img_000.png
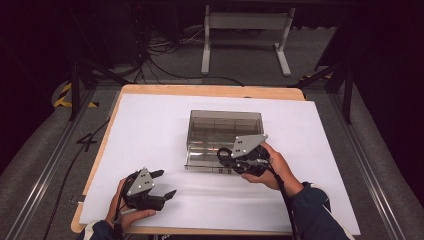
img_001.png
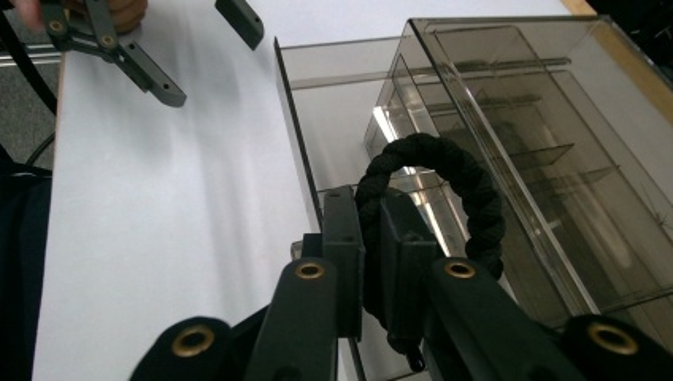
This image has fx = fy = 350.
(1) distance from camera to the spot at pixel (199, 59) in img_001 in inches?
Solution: ~10.8 in
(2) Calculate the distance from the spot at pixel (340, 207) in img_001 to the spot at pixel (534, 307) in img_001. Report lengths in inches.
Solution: ~3.3 in
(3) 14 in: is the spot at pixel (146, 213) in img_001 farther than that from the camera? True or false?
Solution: false
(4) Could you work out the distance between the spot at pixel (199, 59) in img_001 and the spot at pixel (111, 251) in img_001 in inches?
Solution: ~6.3 in
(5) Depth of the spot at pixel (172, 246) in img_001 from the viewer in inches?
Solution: ~8.0 in
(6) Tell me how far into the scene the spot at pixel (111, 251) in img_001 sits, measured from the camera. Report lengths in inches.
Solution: ~7.8 in
